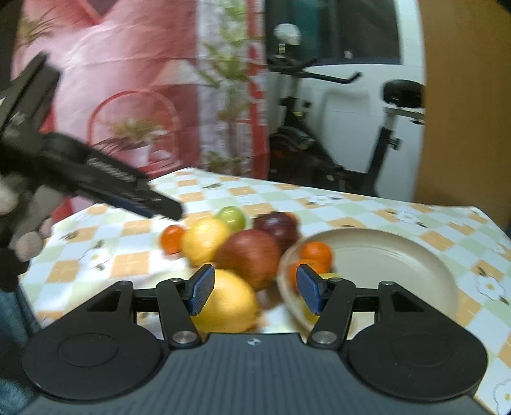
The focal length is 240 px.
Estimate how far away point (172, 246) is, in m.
0.293
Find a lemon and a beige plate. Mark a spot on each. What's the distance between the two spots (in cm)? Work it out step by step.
Lemon: at (201, 241), depth ≈ 25.5 cm
Beige plate: at (368, 257), depth ≈ 27.3 cm
Gap across the image ≈ 20.3 cm
Depth gap = 27.3 − 25.5 = 1.8 cm
Distance = √(gap across the image² + depth gap²) = √(20.3² + 1.8²) = 20.4 cm
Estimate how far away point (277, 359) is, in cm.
4.8
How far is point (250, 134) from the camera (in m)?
1.224
